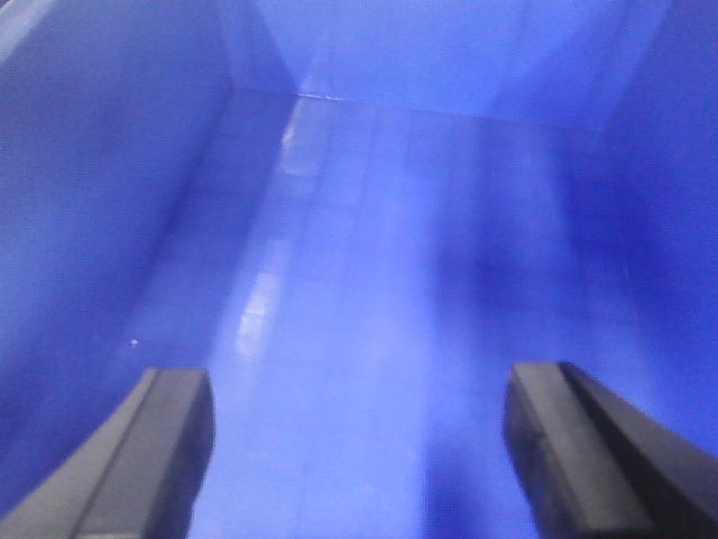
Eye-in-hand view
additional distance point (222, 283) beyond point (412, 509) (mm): 80
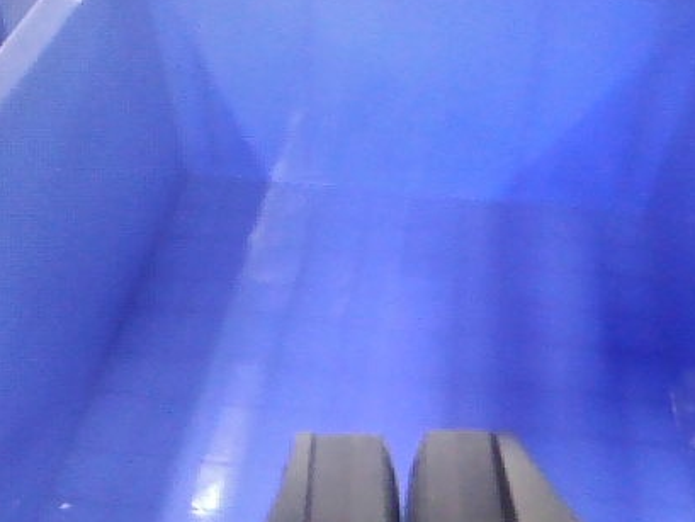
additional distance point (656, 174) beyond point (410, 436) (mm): 100
